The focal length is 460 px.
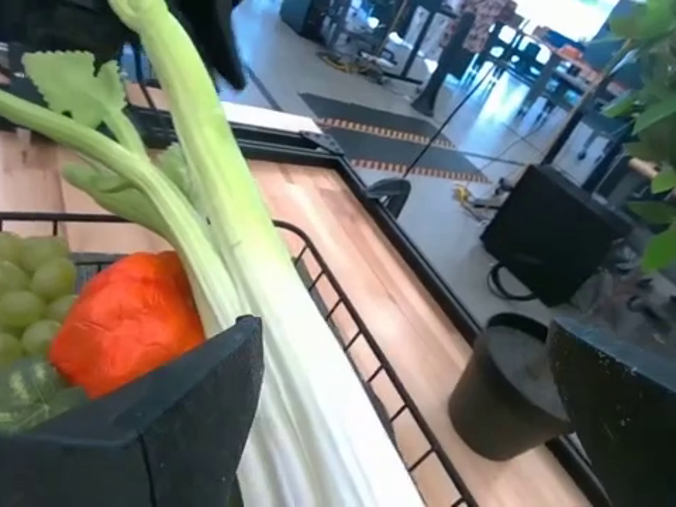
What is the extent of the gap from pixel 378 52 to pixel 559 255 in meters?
3.411

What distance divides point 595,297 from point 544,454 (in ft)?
8.785

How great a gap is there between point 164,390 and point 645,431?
0.078m

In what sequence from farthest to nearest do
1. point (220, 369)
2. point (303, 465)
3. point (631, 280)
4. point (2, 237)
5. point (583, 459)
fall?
point (631, 280) → point (583, 459) → point (2, 237) → point (303, 465) → point (220, 369)

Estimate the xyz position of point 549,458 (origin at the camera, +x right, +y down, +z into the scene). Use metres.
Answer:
(0.215, 0.208, 0.443)

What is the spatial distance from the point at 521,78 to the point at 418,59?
1.157 metres

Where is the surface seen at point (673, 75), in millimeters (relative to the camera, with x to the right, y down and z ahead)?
(218, -116, 279)

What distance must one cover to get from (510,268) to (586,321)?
1.688 ft

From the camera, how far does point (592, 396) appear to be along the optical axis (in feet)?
0.282

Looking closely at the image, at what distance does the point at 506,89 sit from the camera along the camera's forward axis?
4481 mm

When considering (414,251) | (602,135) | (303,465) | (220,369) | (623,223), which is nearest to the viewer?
(220,369)

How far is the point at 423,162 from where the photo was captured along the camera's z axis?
3.498 m

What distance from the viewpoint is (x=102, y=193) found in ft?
0.813

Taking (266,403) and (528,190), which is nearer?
(266,403)

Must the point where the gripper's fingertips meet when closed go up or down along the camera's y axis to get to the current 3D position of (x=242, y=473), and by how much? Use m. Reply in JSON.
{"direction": "down", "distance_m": 0.058}

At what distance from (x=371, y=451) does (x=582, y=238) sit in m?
2.452

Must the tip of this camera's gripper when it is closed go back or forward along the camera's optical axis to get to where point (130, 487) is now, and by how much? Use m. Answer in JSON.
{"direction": "back", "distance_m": 0.051}

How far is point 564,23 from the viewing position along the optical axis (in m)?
4.066

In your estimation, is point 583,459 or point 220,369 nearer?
point 220,369

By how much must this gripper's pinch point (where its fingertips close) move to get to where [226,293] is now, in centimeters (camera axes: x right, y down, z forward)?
(-6.5, -0.2, 8.6)

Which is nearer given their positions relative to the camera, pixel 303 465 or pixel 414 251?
pixel 303 465

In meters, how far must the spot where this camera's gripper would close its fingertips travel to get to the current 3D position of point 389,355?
0.378

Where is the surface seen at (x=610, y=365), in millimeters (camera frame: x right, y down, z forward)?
(50, 21, 80)

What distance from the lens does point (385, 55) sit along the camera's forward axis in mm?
4961

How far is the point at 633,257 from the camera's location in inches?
103.24

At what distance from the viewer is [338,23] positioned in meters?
4.773

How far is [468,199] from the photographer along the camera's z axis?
10.647 ft
